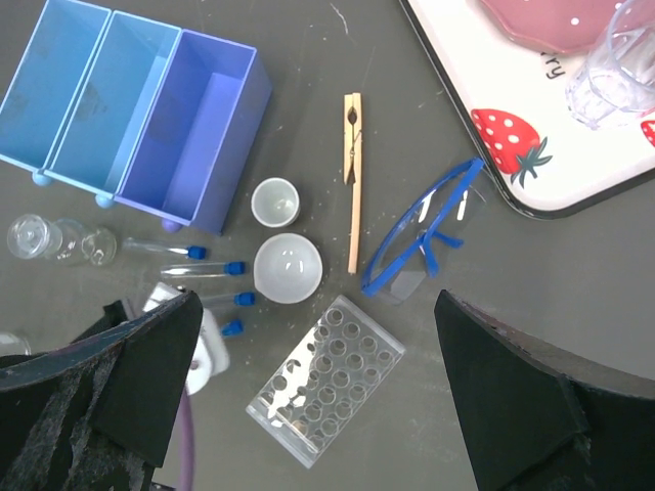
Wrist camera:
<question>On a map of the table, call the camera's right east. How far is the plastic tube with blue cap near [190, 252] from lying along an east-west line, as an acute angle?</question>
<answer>8°.</answer>
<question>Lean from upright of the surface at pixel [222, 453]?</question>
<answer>90°.</answer>
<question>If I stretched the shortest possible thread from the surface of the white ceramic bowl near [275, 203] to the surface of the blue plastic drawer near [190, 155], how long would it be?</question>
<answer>27mm.</answer>
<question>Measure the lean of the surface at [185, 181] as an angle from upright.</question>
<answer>89°.</answer>
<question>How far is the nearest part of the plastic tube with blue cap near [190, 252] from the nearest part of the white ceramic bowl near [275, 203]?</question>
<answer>69mm.</answer>
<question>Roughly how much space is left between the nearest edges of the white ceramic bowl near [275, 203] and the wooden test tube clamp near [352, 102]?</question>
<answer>45mm.</answer>
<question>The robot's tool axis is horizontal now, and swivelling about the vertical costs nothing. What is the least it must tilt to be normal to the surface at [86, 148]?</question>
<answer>0°.</answer>
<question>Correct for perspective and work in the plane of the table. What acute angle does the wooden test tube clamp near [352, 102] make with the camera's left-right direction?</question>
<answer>89°.</answer>
